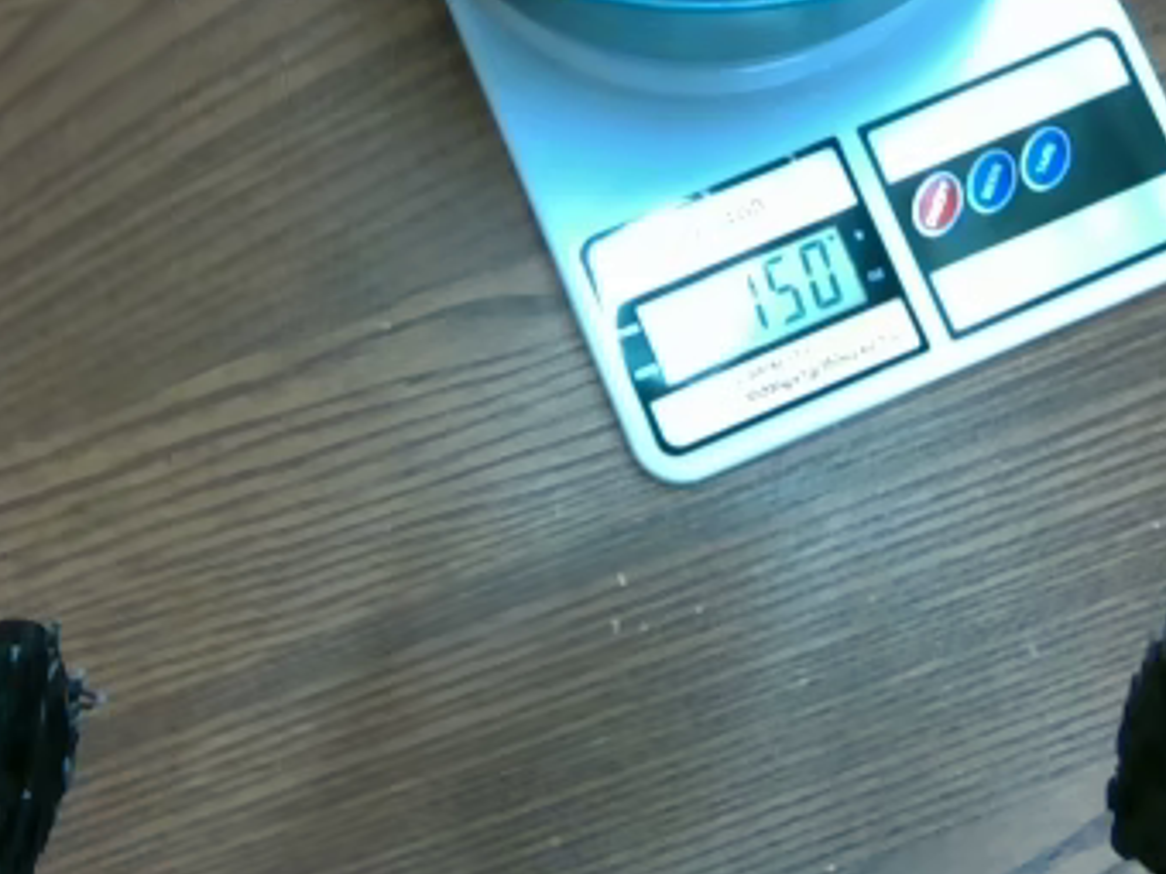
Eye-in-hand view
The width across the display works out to 20 mm.
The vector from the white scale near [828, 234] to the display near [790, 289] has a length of 16 mm.
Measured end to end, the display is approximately 52 mm.
